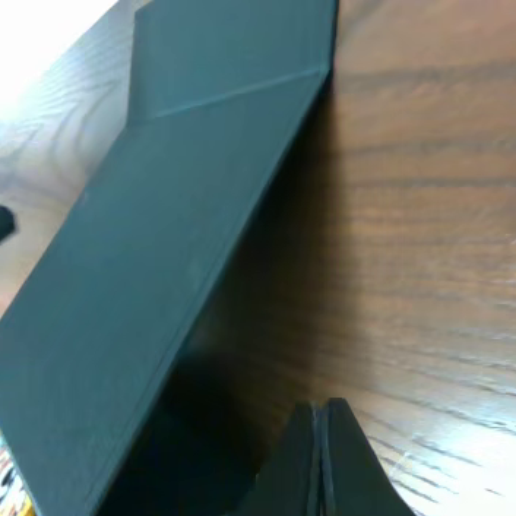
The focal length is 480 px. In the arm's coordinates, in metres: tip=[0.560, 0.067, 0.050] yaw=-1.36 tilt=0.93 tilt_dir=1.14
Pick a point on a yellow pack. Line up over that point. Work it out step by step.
Yellow pack: at (2, 505)
Going straight down, the gripper lands at: (462, 395)
Offset right in the picture ≈ -0.206 m
Offset up in the picture ≈ -0.075 m
Picture right, in the arm's axes = (cos(yaw), sin(yaw)) = (cos(-1.36), sin(-1.36)) = (0.209, -0.978)
Picture up, in the arm's axes = (-sin(yaw), cos(yaw)) = (0.978, 0.209)
Move = offset right * picture right + offset up * picture up = -0.206 * (0.209, -0.978) + (-0.075) * (0.978, 0.209) = (-0.116, 0.186) m
Target = tip + move = (0.560, 0.067) + (-0.116, 0.186) = (0.444, 0.253) m
Length of the move = sqrt((-0.116)^2 + 0.186^2) = 0.219 m
Lined up before moving (within 0.02 m)? 0.219 >= 0.02, so no
